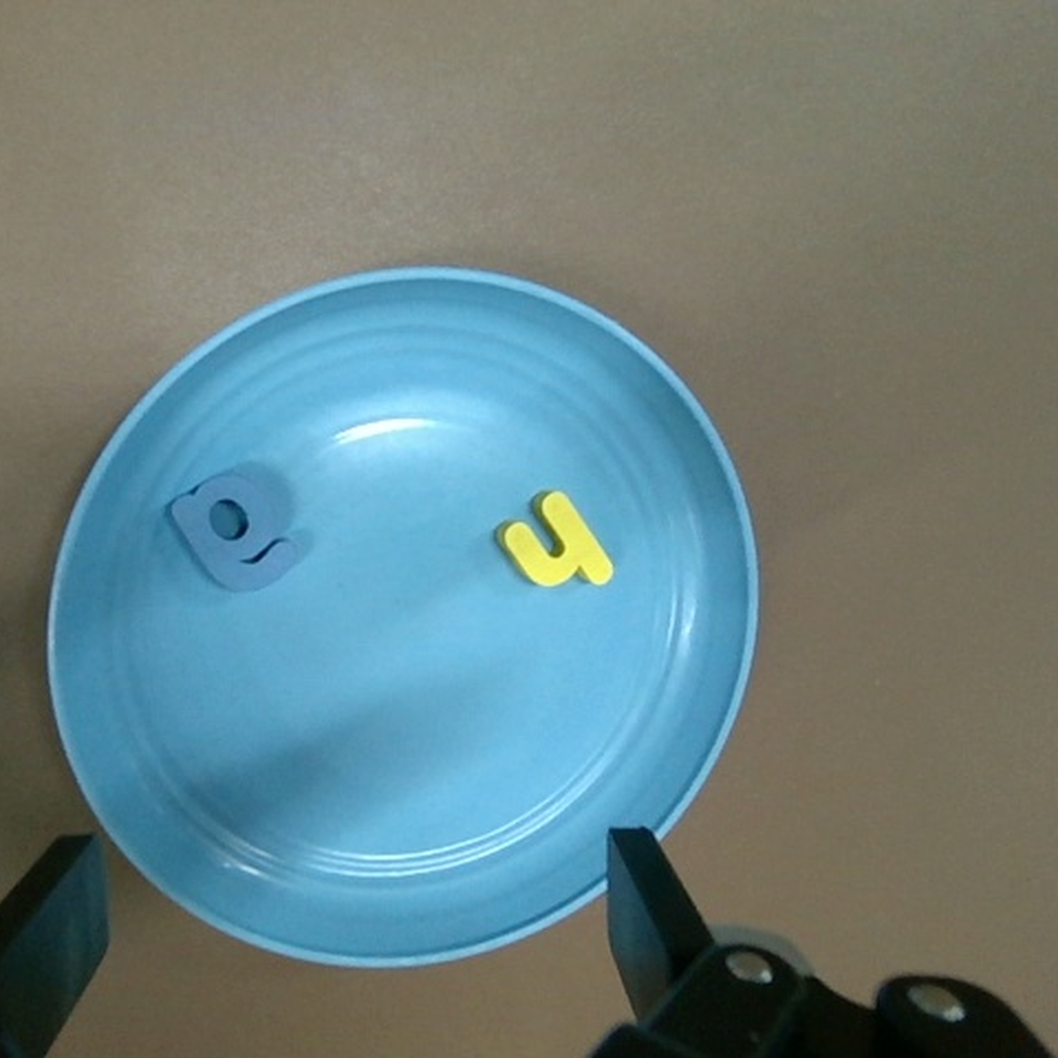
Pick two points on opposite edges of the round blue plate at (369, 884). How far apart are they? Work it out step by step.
Actual size: about 19.5 cm
Opposite edges: (145, 875), (659, 360)
Apparent size = sqrt((659 - 145)^2 + (875 - 360)^2) = 728 px
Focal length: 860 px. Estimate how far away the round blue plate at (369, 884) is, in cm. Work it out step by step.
Depth = focal length * actual size / apparent size = 860 * 19.5 / 728 = 23.0 cm
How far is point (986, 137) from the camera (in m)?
0.268
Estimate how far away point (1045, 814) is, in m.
0.325
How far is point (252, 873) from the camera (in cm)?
24.3
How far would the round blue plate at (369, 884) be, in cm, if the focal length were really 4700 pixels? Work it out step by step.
Depth = focal length * actual size / apparent size = 4700 * 19.5 / 728 = 125.9 cm
